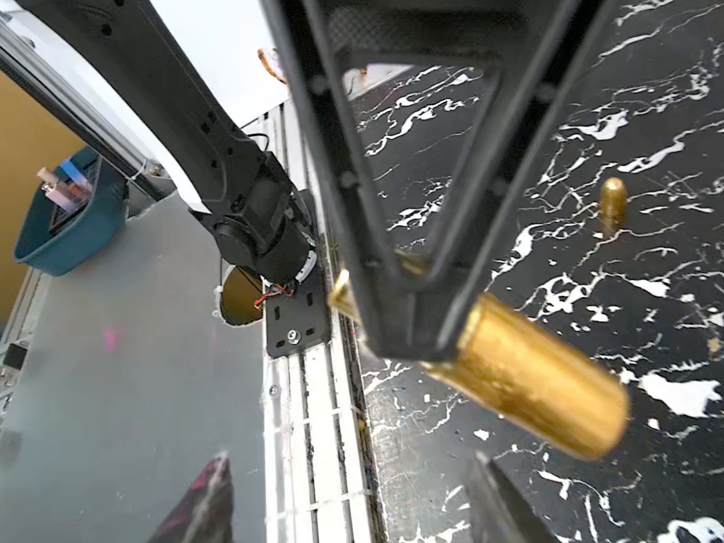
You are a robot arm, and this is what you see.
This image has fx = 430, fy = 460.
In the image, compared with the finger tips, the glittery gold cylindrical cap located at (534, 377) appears higher.
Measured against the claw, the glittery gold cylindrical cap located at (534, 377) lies right.
